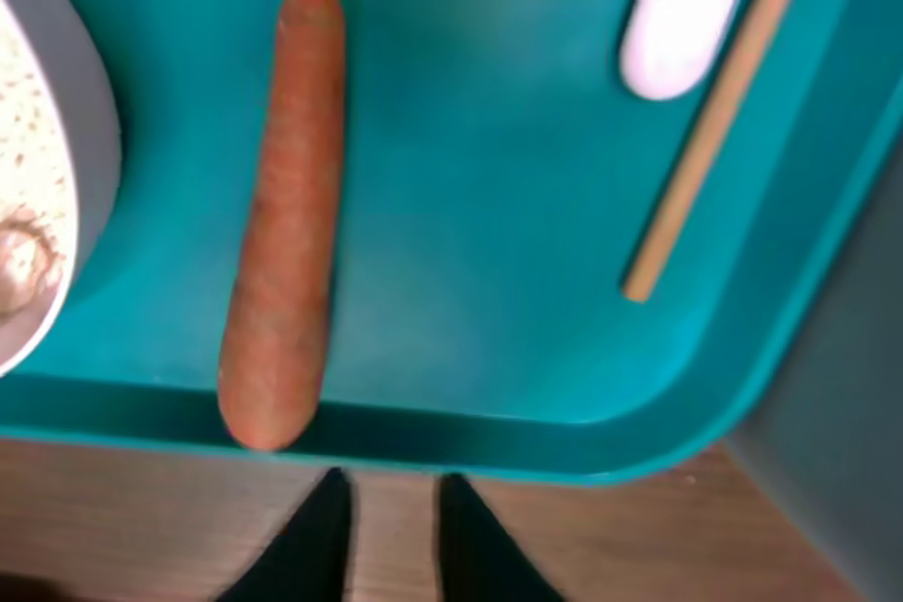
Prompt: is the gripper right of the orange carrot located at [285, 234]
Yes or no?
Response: yes

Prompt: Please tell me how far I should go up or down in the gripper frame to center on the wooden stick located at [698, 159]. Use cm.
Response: 4.4 cm up

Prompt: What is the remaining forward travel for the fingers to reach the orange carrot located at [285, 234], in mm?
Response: approximately 55 mm

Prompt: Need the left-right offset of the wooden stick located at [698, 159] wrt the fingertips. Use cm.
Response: 7.9 cm right

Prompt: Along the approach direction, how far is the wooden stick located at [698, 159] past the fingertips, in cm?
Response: approximately 7.1 cm

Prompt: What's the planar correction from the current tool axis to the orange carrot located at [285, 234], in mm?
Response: 26 mm left and 29 mm up

